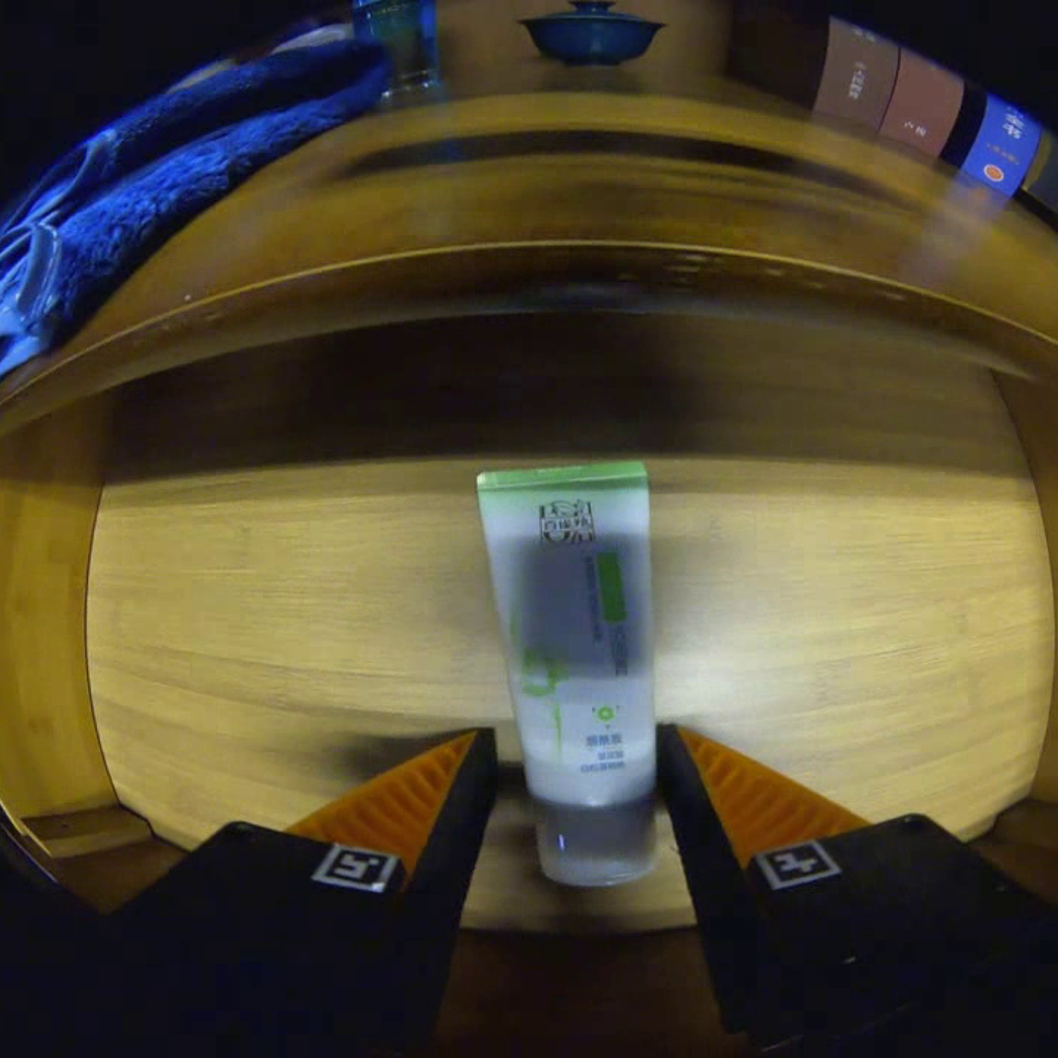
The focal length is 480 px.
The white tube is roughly 1.5 inches across.
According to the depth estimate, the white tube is 4.6 inches from the camera.
